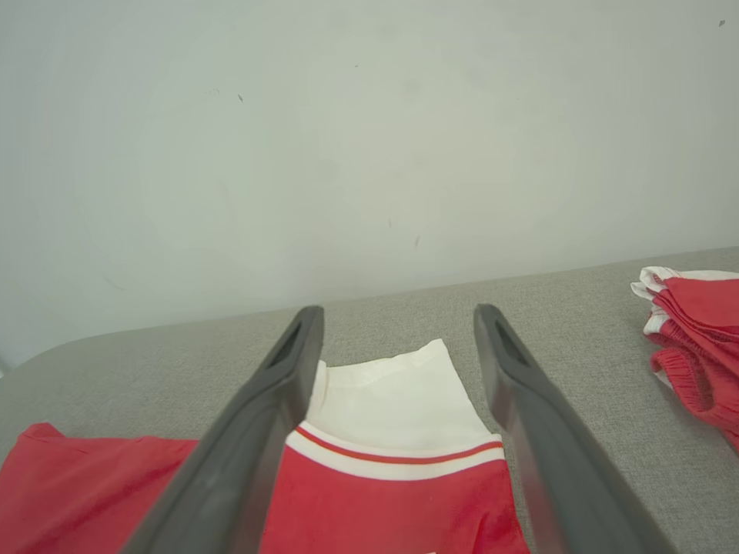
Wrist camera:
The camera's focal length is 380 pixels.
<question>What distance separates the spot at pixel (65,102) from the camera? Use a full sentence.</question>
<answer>The distance from the camera to the spot at pixel (65,102) is 55.7 cm.</answer>
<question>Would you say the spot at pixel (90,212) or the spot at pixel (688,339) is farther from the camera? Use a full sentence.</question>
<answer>Of the two, the spot at pixel (90,212) and the spot at pixel (688,339), the farther is the spot at pixel (90,212).</answer>
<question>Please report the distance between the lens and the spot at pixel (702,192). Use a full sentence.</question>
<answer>The spot at pixel (702,192) lies at roughly 43.7 cm from the camera.</answer>
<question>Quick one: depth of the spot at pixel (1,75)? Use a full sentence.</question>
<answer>The spot at pixel (1,75) sits 55.1 cm from the camera.</answer>
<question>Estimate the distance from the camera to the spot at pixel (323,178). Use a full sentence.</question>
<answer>Along the camera's viewing axis, the spot at pixel (323,178) is 53.5 cm out.</answer>
